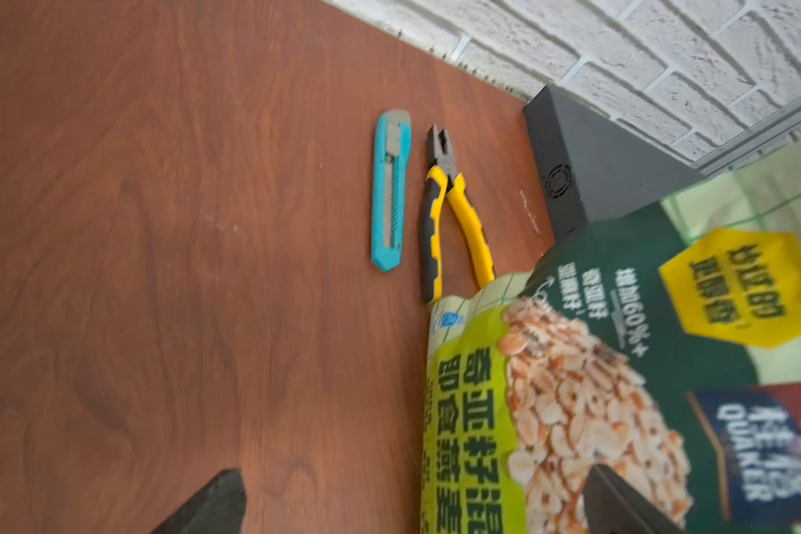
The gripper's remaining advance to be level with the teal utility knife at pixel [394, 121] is 291 mm.
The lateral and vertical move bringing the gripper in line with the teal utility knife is 21 mm left and 60 mm up.
